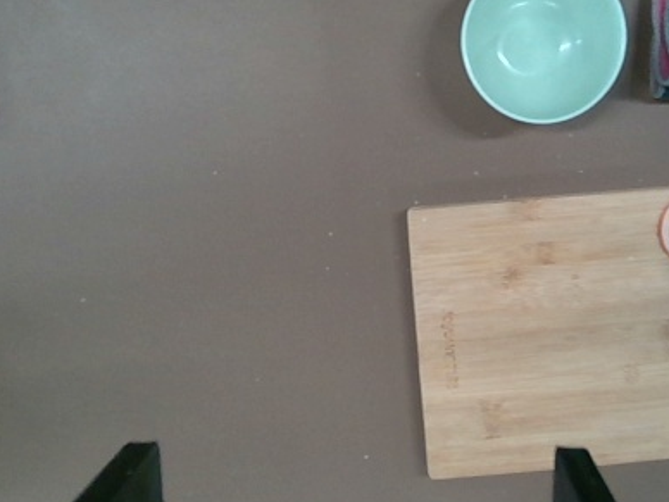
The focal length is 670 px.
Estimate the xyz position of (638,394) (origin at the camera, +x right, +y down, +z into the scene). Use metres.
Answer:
(0.260, 0.123, 0.550)

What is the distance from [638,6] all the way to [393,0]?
0.195 meters

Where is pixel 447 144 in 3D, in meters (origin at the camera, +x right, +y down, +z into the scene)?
(0.092, -0.087, 0.533)

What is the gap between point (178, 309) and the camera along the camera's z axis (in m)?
0.583

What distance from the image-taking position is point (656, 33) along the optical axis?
1.582ft

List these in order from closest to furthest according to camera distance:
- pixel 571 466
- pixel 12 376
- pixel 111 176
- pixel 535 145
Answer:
pixel 571 466 → pixel 535 145 → pixel 111 176 → pixel 12 376

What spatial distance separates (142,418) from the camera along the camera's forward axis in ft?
1.990

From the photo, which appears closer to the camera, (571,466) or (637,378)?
(571,466)

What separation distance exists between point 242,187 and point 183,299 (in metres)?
0.109

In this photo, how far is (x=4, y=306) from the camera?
0.596 metres

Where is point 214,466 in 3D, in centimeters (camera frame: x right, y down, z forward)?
(-10.4, 18.9, 61.0)

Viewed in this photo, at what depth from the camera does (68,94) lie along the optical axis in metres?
0.553

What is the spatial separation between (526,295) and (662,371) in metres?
0.137

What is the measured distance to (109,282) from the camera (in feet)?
1.914

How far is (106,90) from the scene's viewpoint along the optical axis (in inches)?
21.62

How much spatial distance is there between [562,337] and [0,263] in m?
0.474

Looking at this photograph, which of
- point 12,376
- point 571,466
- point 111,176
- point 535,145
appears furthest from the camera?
point 12,376

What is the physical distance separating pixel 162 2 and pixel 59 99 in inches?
4.52

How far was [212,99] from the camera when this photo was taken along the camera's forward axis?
1.781ft

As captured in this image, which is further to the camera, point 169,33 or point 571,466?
point 169,33

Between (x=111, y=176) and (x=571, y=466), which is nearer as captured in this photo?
(x=571, y=466)

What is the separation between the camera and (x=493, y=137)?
52.9 cm

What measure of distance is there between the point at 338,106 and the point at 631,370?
0.330 m
